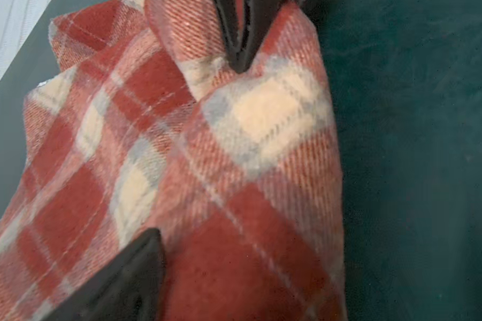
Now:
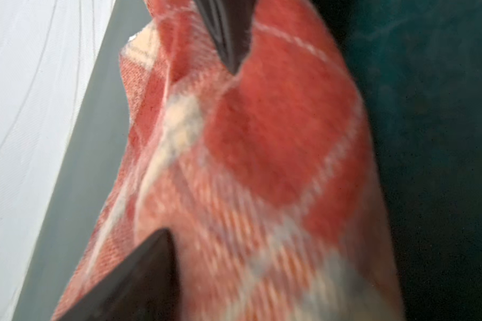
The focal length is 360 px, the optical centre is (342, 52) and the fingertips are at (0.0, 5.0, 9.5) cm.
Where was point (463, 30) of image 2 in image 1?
[412, 56]
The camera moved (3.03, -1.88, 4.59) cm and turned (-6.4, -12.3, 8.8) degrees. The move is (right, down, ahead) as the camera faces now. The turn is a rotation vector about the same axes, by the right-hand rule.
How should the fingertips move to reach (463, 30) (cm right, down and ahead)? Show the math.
Same point in image 1: (412, 56)
Lens distortion: small
With the camera's turn undone = (412, 56) rotated by (6.4, 12.3, -8.8) degrees = (494, -3)
Disparity in y = -3 - 30 = -33 px
Pixels from centre = -3 - 52 = -55 px
Depth = (focal length * move down - pixels from centre * move ahead) / disparity = (360 * (-1.88) - (-55) * 4.59) / (-33) = (-676.8 - (-252.45)) / (-33) = -424.35 / (-33) = 12.9 cm
Right of the camera = (x - centre x) * depth / focal length = (463 - 342) * 12.9 / 360 = 4.3 cm
Down from the camera = (y - centre y) * depth / focal length = (30 - 52) * 12.9 / 360 = -0.8 cm
Offset = (right, down, depth) - fingertips = (4.3, -0.8, 12.9) - (0.0, 5.0, 9.5) = (4.3, -5.8, 3.4) cm
Would the fingertips close on that exact spot? no
